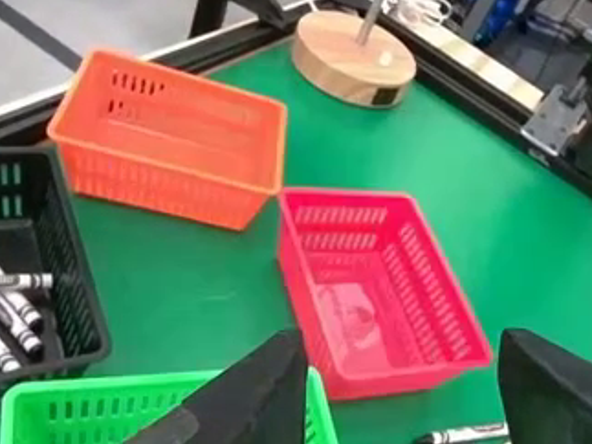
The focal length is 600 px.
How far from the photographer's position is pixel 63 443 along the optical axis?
30.6cm

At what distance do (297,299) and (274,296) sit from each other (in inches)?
1.07

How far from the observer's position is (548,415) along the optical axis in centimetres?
8.0

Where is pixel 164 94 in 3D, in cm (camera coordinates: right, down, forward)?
(-10.3, -10.1, 48.8)

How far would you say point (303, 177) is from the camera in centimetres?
53.5

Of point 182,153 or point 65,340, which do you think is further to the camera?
point 182,153

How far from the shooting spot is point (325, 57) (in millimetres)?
615

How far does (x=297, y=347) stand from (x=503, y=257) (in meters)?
0.498

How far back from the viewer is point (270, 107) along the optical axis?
492 mm

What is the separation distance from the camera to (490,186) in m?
0.632

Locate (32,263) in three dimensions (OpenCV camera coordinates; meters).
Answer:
(-0.164, 0.026, 0.385)

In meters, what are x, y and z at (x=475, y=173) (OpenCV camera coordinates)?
(0.197, -0.053, 0.639)

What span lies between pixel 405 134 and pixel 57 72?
1.346 m

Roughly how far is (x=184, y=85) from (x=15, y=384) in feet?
0.879

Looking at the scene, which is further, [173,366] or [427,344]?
[427,344]

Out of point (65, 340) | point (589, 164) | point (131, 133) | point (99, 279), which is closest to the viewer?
point (65, 340)

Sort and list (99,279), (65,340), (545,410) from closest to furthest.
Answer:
(545,410) → (65,340) → (99,279)

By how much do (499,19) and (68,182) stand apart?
6.916 feet

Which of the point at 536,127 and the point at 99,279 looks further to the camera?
the point at 536,127

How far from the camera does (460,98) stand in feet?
2.325

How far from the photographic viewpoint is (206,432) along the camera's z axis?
0.067 metres

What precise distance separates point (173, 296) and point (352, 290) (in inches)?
5.56

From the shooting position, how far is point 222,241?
0.457 meters
